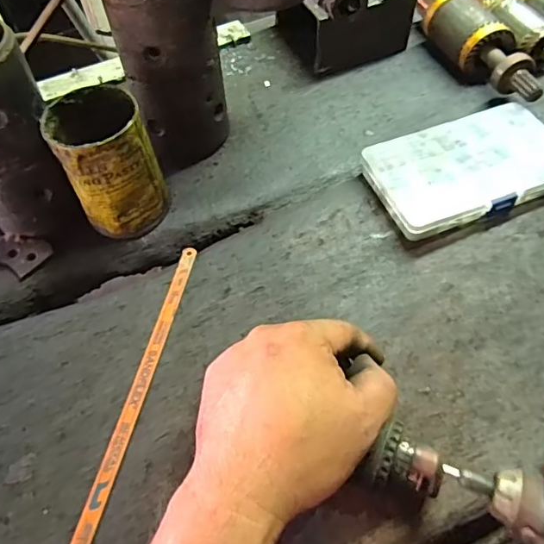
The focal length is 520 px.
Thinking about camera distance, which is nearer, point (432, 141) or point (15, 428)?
point (15, 428)

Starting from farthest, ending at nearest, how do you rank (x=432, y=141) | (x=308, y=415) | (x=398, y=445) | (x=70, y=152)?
1. (x=432, y=141)
2. (x=70, y=152)
3. (x=398, y=445)
4. (x=308, y=415)

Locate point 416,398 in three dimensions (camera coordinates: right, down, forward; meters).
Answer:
(0.101, 0.087, 0.384)

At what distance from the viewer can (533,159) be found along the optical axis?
0.47 meters

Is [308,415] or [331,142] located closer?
[308,415]

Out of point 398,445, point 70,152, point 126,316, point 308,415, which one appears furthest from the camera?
point 126,316

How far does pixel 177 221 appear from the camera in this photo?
472mm

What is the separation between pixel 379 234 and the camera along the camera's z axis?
1.499 feet

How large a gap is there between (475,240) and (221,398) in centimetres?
26.2

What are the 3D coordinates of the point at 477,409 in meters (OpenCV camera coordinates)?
(0.140, 0.092, 0.375)

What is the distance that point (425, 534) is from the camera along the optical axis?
1.105 feet

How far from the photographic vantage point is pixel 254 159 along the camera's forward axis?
1.664 feet

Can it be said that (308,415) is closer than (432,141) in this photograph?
Yes

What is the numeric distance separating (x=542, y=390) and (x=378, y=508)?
5.57 inches

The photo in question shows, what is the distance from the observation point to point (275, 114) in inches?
21.39

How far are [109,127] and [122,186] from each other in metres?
0.06

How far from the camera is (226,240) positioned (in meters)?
0.47

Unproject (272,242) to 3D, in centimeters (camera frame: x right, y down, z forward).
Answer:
(0.0, -2.7, 45.7)

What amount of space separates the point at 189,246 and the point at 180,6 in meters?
0.21

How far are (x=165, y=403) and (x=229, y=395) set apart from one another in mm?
96

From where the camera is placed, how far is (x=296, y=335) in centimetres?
31.1

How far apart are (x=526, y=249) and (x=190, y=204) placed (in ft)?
0.96

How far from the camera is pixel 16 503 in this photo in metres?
0.35
